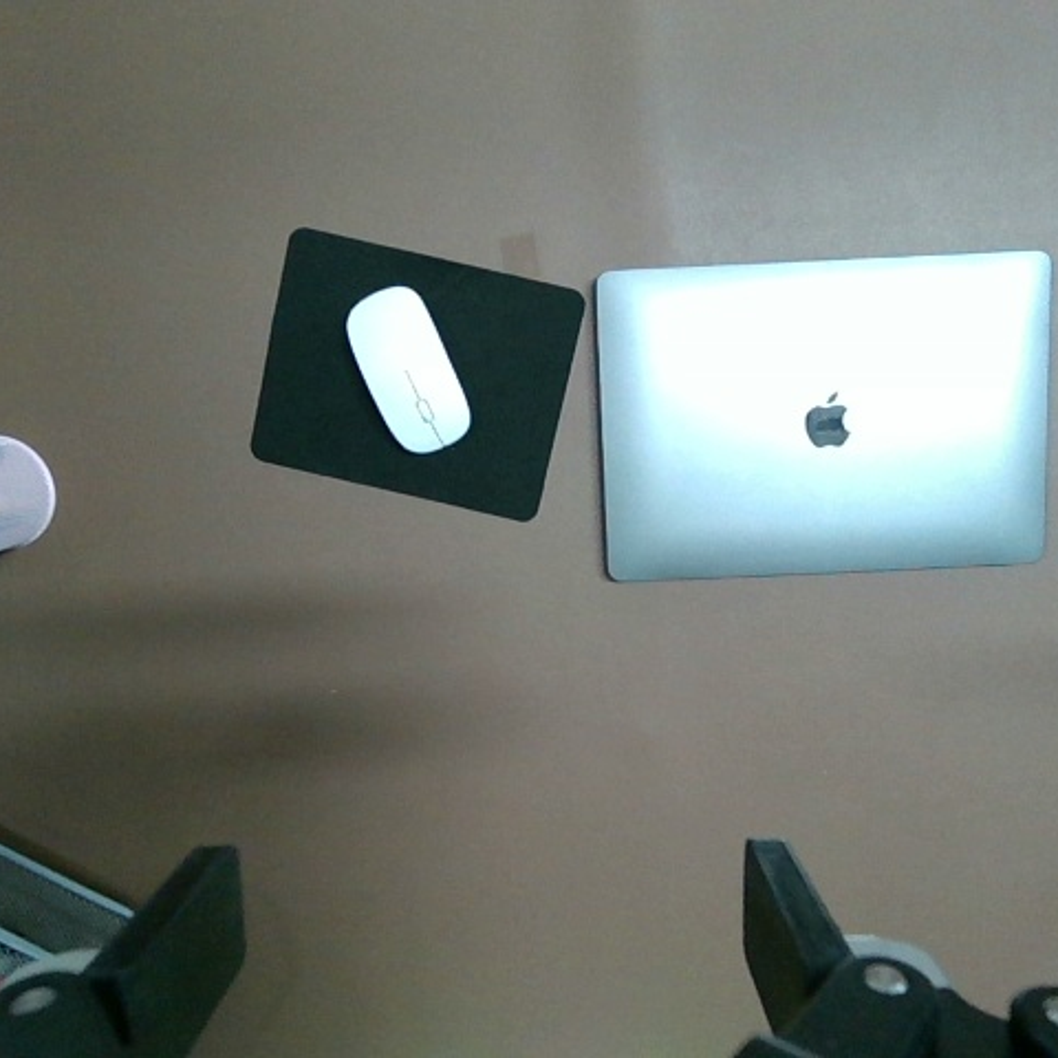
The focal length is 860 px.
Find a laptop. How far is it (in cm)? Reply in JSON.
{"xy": [821, 417], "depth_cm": 57.9}
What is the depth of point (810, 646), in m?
0.609
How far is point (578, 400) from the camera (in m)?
0.590
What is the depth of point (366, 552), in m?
0.609
